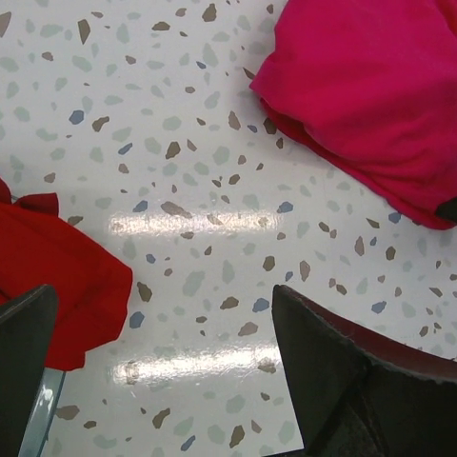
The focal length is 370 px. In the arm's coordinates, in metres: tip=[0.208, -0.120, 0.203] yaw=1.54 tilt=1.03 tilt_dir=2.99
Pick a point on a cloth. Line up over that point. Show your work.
Cloth: at (370, 81)
Going straight down, the gripper lands at: (132, 294)
Error right in the image ≈ 0.219 m
Error up in the image ≈ 0.202 m
Image right, in the arm's axes = (cos(yaw), sin(yaw)) = (cos(1.54), sin(1.54)) = (0.031, 1.000)
Image up, in the arm's axes = (-sin(yaw), cos(yaw)) = (-1.000, 0.031)
Move = error right · image right + error up · image up = 0.219 · (0.031, 1.000) + 0.202 · (-1.000, 0.031) = (-0.195, 0.225) m
New position = tip + move = (0.208, -0.120) + (-0.195, 0.225) = (0.013, 0.105) m
Length of the move = √((-0.195)² + 0.225²) = 0.298 m
Lined up before the move (within 0.02 m)? 0.298 ≥ 0.02, so no
